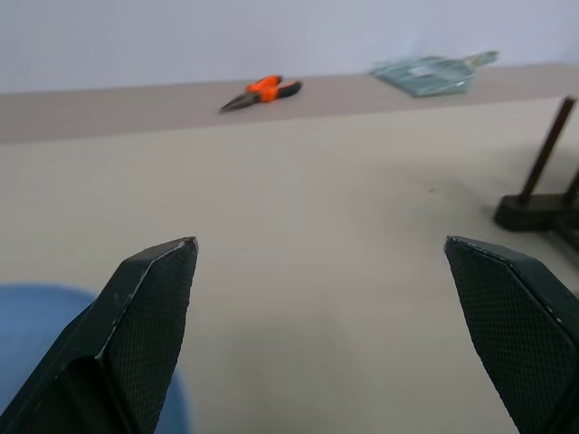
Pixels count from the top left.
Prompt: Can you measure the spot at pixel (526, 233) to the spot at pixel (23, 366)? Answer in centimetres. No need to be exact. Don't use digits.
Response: thirty-one centimetres

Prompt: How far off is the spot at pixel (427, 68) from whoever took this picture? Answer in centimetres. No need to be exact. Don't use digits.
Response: sixty-one centimetres

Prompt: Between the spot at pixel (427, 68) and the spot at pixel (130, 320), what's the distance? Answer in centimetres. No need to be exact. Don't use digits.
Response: sixty-seven centimetres

